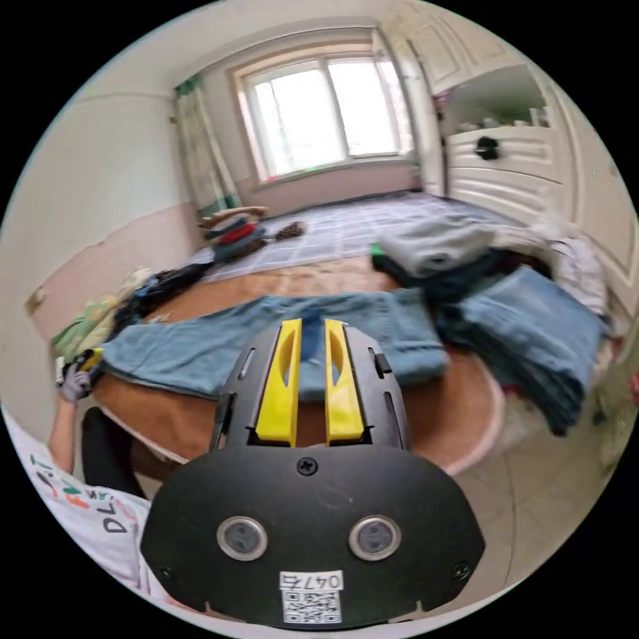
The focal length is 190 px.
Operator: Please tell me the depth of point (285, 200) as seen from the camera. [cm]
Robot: 259.9 cm.
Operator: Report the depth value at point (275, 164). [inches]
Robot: 98.6 in.
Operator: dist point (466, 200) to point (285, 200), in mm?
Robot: 2547 mm.
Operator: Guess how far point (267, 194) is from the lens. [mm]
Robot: 2547 mm.
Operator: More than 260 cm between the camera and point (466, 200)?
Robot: No.
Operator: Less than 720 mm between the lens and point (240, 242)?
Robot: No.
